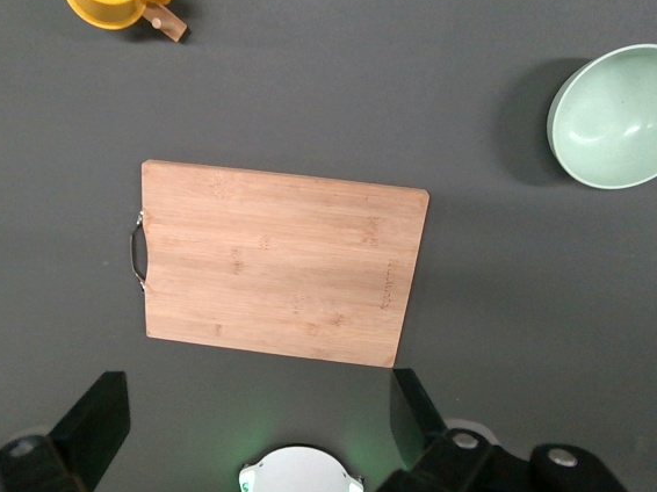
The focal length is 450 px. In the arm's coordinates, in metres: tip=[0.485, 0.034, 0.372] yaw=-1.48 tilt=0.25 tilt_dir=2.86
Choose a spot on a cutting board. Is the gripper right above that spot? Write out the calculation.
Cutting board: pixel (271, 263)
Spot straight below the gripper: (309, 182)
Offset right in the image ≈ -0.046 m
Offset up in the image ≈ -0.101 m
Image right, in the arm's axes = (cos(yaw), sin(yaw)) = (cos(-1.48), sin(-1.48)) = (0.091, -0.996)
Image up, in the arm's axes = (-sin(yaw), cos(yaw)) = (0.996, 0.091)
Move = offset right * image right + offset up * image up = -0.046 * (0.091, -0.996) + (-0.101) * (0.996, 0.091) = (-0.105, 0.037) m
New position = tip + move = (0.485, 0.034) + (-0.105, 0.037) = (0.380, 0.071) m
Length of the move = sqrt((-0.105)^2 + 0.037^2) = 0.111 m
Lined up (within 0.02 m)? 0.111 >= 0.02, so no
